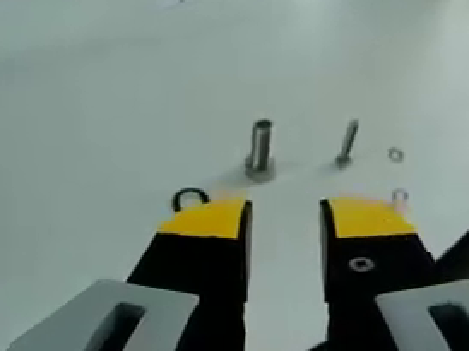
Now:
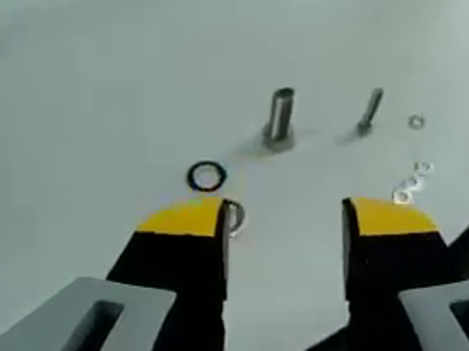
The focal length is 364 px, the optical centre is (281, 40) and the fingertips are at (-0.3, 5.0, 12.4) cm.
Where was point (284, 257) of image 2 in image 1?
[263, 277]
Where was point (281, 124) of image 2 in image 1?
[261, 154]
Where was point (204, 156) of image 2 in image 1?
[189, 184]
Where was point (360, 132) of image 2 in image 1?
[339, 165]
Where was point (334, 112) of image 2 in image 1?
[315, 146]
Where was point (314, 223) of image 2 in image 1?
[292, 246]
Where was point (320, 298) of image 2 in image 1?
[299, 316]
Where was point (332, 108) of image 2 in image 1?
[313, 143]
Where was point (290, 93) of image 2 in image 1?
[268, 124]
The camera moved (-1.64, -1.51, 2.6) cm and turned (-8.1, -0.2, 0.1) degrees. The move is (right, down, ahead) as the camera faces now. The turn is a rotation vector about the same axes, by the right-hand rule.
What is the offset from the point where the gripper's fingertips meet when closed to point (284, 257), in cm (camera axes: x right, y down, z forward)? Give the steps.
In image 1: (263, 277)
Lens distortion: too large to triangulate
Estimated depth ≈ 25.2 cm
Right of the camera ≈ 0.3 cm
Down from the camera ≈ 17.2 cm
From the fingertips = (right, down, depth) - fingertips = (0.3, 17.2, 25.2) - (-0.3, 5.0, 12.4) = (0.6, 12.2, 12.8) cm
Would closing now pinch that exact spot? no
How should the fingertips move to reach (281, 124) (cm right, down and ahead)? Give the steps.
In image 1: (261, 154)
Lens distortion: too large to triangulate
Estimated depth ≈ 32.1 cm
Right of the camera = (x - centre x) · depth / focal length = (281 - 281) · 32.1 / 364 = 0.0 cm
Down from the camera = (y - centre y) · depth / focal length = (124 - 40) · 32.1 / 364 = 7.4 cm
From the fingertips = (right, down, depth) - fingertips = (0.0, 7.4, 32.1) - (-0.3, 5.0, 12.4) = (0.3, 2.4, 19.7) cm
Would closing now pinch that exact spot? no
